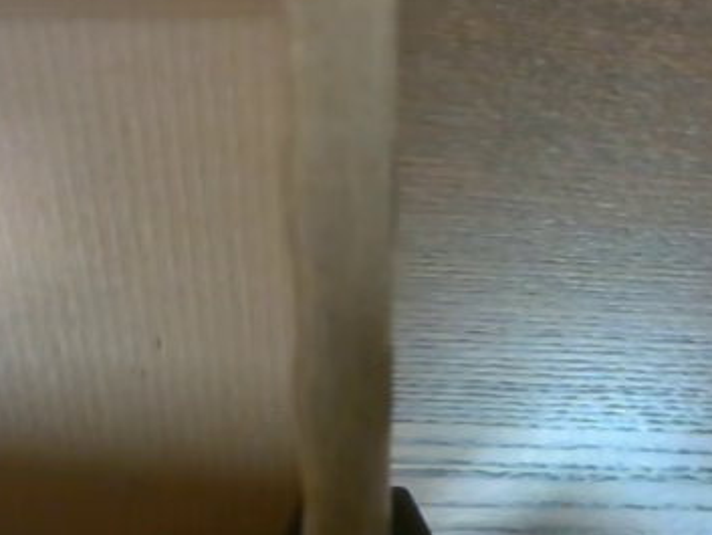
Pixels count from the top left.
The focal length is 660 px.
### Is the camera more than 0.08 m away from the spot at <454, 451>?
yes

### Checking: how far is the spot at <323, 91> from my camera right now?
about 0.159 m

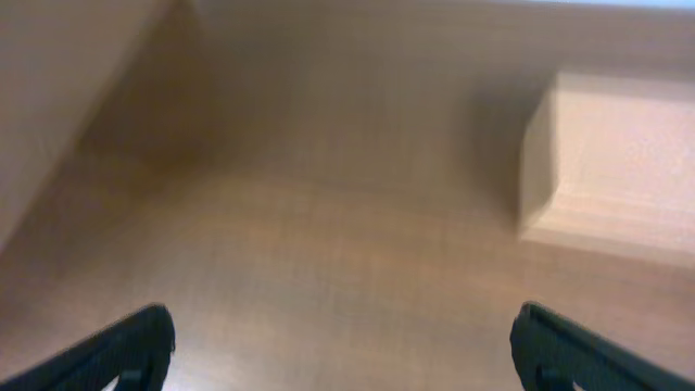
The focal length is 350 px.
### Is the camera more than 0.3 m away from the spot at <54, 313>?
yes

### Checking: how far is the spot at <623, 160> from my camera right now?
about 0.310 m

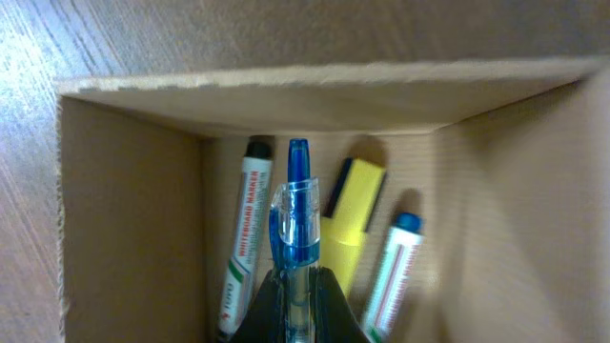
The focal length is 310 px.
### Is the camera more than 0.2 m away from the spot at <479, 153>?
no

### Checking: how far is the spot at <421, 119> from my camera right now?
about 0.130 m

